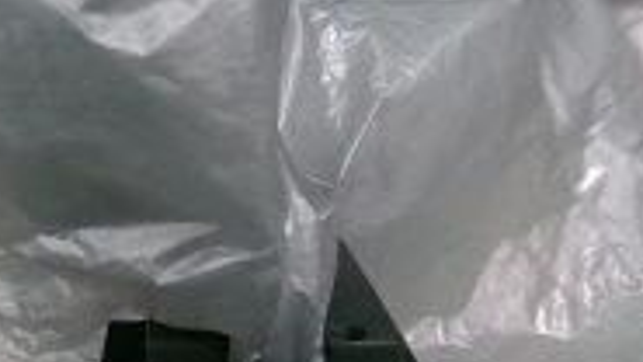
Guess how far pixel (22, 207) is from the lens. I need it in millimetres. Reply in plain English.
Depth: 83 mm.
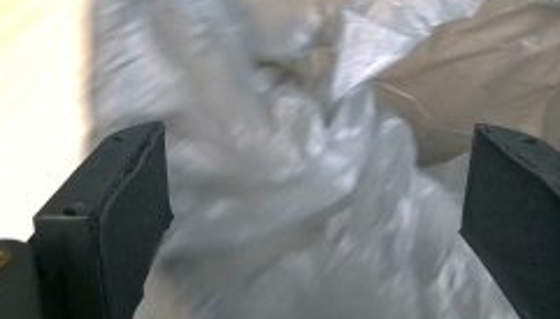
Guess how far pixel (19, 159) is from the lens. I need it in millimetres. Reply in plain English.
Depth: 401 mm.
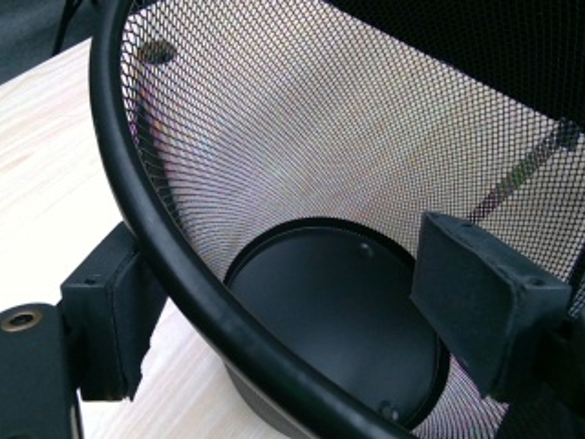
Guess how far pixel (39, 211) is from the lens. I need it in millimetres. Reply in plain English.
Depth: 360 mm.
